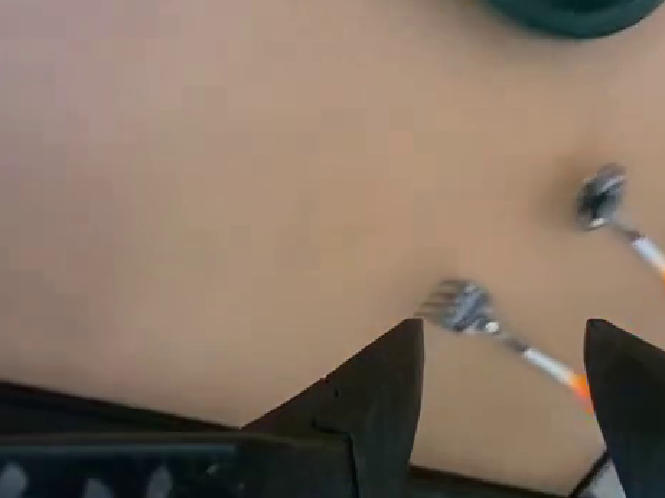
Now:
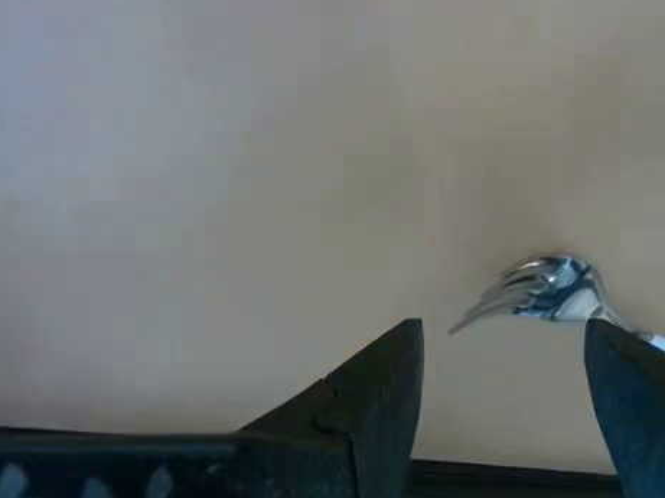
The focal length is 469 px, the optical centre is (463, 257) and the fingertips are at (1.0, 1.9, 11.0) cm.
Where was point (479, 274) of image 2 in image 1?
[411, 292]
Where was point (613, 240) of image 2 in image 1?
[494, 273]
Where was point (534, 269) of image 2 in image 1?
[450, 289]
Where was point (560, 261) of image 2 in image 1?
[465, 285]
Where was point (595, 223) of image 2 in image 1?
[484, 261]
